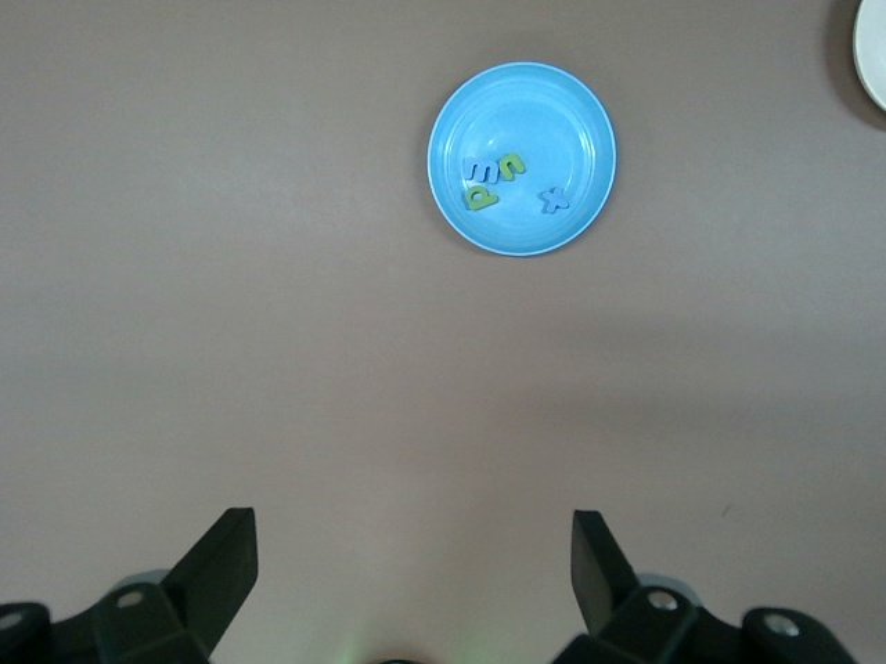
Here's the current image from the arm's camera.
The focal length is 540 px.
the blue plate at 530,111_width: 19.9 centimeters
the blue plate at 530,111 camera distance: 57.7 centimeters
